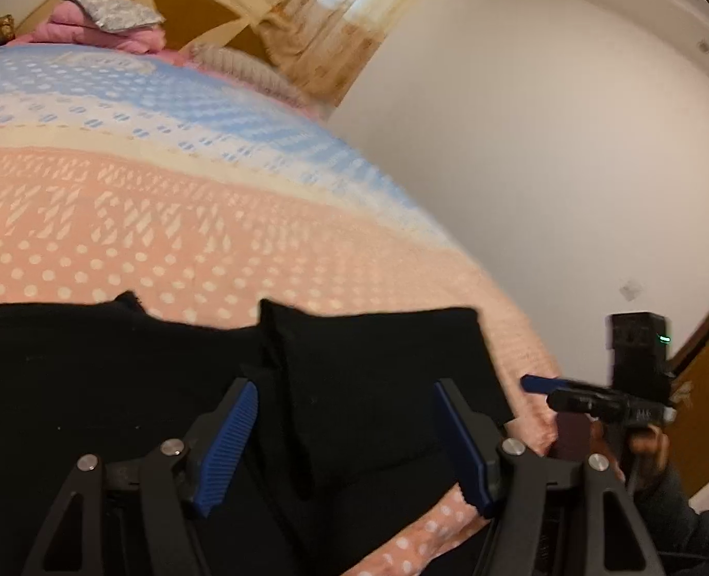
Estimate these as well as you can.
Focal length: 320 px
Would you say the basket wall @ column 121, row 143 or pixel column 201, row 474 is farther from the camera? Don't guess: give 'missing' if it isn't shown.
missing

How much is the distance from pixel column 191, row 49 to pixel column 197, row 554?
~68.5 in

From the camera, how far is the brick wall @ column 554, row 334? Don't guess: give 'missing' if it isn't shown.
missing

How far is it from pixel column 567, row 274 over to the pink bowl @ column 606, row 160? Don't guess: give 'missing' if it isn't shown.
missing

